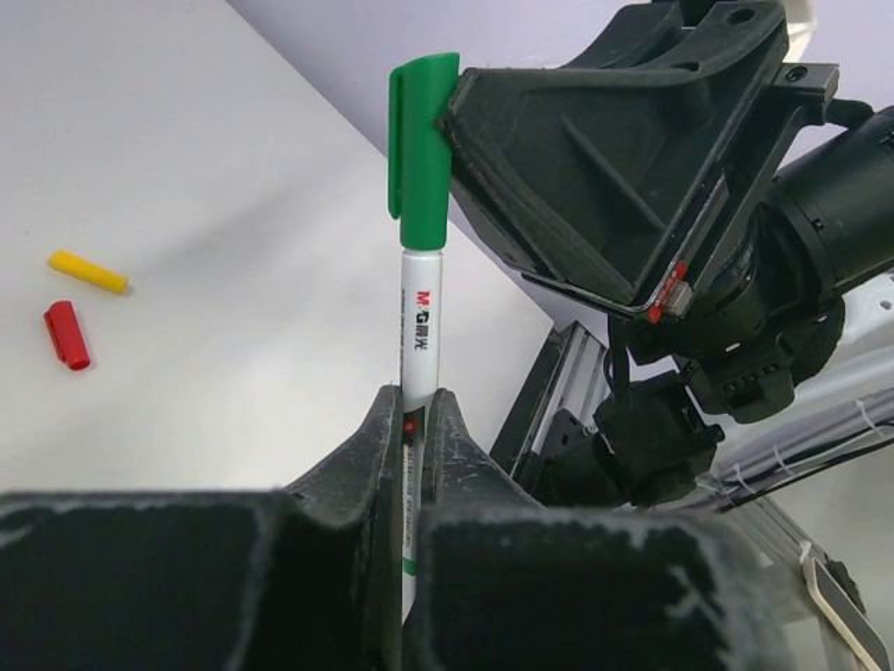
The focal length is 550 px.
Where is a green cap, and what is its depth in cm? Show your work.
Pixel: (423, 84)
Endpoints: (411, 247), (425, 58)
Size in the image = √((425 - 411)² + (247 - 58)²) = 190 px
Actual size ≈ 3.8 cm
Depth = focal length · actual size / size in the image = 550 · 3.8 / 190 = 11.0 cm
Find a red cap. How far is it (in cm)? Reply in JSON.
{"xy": [60, 318], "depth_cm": 30.5}
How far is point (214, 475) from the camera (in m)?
0.316
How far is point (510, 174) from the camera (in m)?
0.128
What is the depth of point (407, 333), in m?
0.130
